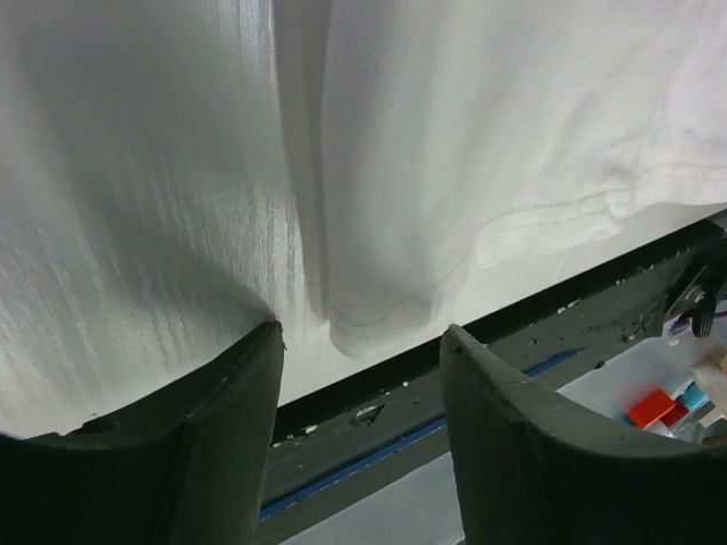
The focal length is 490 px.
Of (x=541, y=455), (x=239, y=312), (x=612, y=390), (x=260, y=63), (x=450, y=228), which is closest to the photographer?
(x=541, y=455)

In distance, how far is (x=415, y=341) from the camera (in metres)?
0.207

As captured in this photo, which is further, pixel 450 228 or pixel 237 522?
pixel 450 228

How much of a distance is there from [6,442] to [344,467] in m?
0.239

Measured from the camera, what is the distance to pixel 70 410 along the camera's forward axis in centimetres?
12.7

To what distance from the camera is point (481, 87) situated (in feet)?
0.403

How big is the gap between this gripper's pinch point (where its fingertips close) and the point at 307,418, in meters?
0.075

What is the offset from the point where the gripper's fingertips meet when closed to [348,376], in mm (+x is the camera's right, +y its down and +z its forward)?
(-4, 22, 45)

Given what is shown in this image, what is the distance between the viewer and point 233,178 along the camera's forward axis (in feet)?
0.340

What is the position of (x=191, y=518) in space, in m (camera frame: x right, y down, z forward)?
(-0.027, 0.038, 0.075)

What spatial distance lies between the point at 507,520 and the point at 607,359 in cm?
34.0

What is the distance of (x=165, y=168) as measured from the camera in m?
0.094

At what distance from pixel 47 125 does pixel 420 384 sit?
0.195 m

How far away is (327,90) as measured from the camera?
0.101m

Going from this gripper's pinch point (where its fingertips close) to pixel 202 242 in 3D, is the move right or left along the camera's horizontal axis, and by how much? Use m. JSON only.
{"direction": "left", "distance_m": 0.034}

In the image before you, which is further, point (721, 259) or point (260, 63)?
point (721, 259)

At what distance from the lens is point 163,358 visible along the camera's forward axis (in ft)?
0.430

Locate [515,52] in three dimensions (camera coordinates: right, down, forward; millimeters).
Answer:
(37, -54, 120)

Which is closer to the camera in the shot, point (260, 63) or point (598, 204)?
point (260, 63)

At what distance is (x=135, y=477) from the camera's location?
0.057 meters

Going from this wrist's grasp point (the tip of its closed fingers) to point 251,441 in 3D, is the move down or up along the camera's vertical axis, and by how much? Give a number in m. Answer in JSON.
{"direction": "down", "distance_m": 0.020}

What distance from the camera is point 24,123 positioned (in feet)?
0.251

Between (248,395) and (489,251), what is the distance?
0.106m

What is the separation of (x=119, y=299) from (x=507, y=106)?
10.9 cm

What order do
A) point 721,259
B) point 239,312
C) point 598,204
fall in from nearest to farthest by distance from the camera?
point 239,312, point 598,204, point 721,259

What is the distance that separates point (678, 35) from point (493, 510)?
0.147 meters

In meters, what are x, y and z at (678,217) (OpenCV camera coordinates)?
(0.171, -0.030, 0.267)
